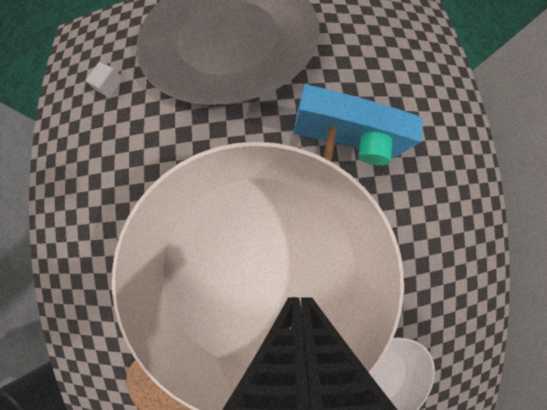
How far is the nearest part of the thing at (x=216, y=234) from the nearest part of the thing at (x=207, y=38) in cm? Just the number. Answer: 6
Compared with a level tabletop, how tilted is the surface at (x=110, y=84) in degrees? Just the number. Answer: 90
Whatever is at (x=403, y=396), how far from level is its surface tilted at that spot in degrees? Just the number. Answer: 43
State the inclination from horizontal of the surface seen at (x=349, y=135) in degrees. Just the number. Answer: 90
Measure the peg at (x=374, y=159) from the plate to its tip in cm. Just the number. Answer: 2
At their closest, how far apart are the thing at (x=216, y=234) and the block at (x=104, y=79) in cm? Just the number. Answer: 14
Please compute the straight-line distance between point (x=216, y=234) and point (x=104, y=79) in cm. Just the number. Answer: 18
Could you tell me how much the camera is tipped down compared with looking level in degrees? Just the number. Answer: 84
